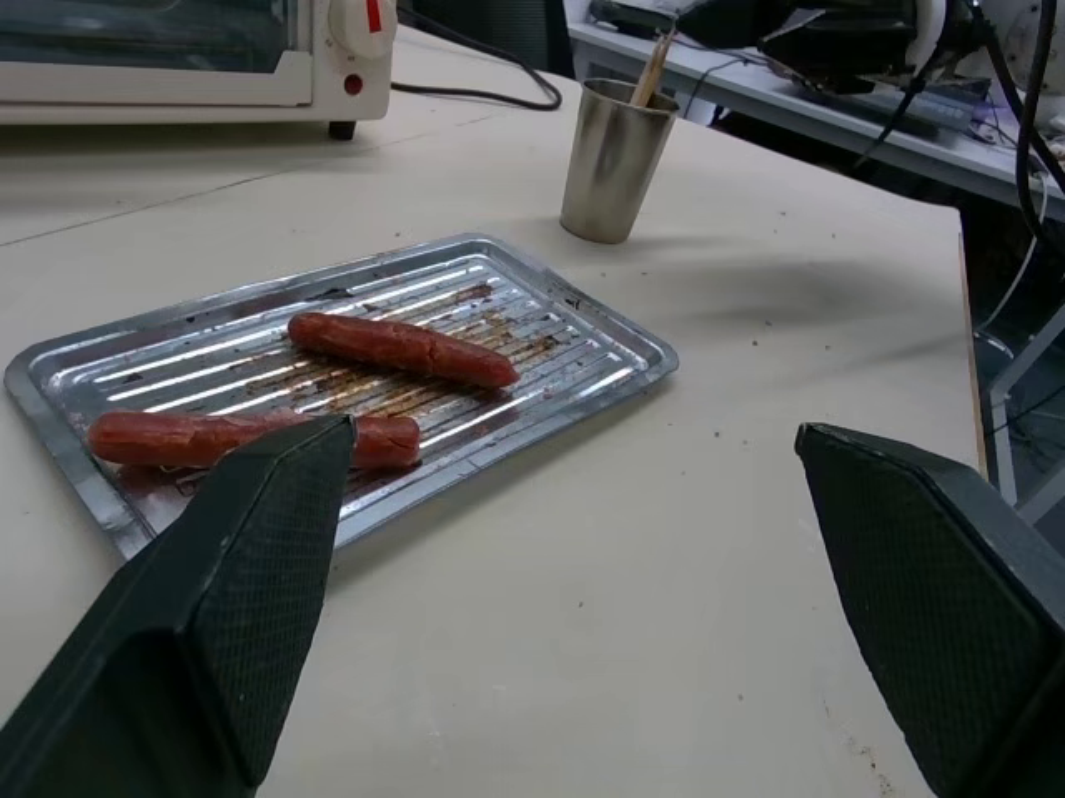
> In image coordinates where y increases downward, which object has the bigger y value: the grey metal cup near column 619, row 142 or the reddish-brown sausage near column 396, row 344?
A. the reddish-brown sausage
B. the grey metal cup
A
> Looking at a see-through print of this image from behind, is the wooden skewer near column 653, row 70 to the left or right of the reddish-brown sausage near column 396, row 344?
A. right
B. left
B
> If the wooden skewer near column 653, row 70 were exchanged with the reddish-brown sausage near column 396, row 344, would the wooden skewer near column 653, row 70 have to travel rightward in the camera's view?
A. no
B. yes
A
